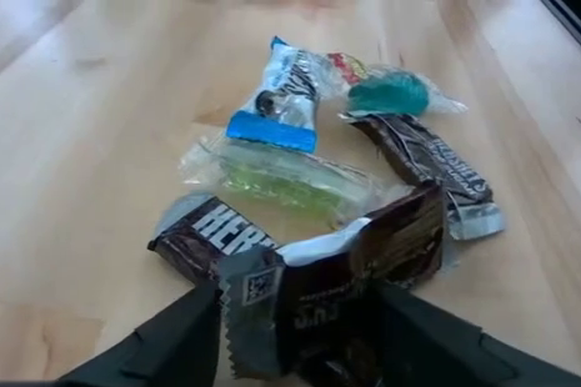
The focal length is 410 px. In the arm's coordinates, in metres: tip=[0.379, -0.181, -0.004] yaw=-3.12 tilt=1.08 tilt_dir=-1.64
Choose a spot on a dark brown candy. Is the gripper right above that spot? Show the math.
Dark brown candy: pixel (356, 270)
Going straight down, the gripper lands at: (295, 299)
Error right in the picture ≈ 0.008 m
Error up in the picture ≈ -0.004 m
Picture right, in the arm's axes = (cos(yaw), sin(yaw)) = (cos(-3.12), sin(-3.12)) = (-1.000, -0.022)
Picture up, in the arm's axes = (-sin(yaw), cos(yaw)) = (0.022, -1.000)
Move = error right × picture right + error up × picture up = 0.008 × (-1.000, -0.022) + (-0.004) × (0.022, -1.000) = (-0.008, 0.004) m
Target = tip + move = (0.379, -0.181) + (-0.008, 0.004) = (0.371, -0.177) m
Length of the move = √((-0.008)² + 0.004²) = 0.009 m
Lined up (within 0.02 m)? 0.009 < 0.02, so yes
